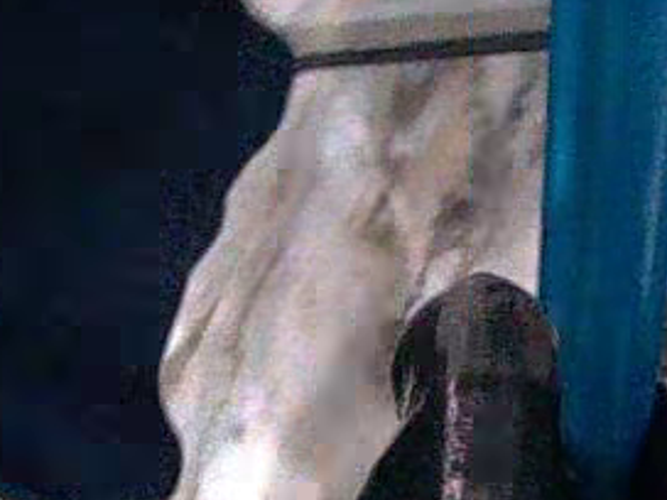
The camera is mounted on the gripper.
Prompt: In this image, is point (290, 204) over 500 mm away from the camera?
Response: yes

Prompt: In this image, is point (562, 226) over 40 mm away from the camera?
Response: yes

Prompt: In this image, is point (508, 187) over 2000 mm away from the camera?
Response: no

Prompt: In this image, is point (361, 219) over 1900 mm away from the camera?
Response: no

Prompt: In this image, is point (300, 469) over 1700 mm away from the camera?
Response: no

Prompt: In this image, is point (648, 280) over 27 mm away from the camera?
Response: yes

